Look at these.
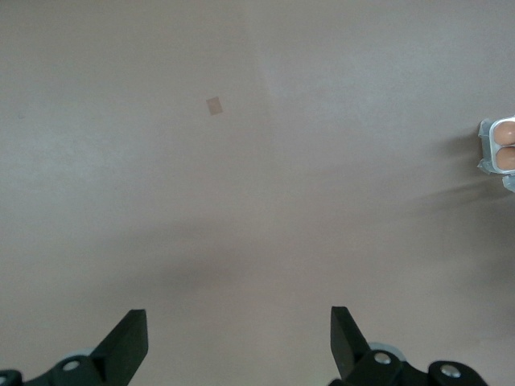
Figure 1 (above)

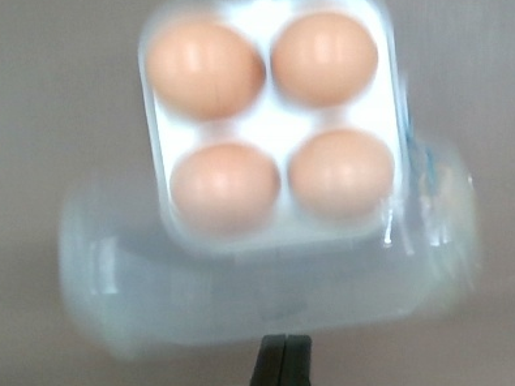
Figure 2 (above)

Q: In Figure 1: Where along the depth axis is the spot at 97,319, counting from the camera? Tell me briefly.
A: Its depth is about 25.6 in.
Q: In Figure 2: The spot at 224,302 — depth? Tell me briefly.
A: The camera is 8.8 in from the spot at 224,302.
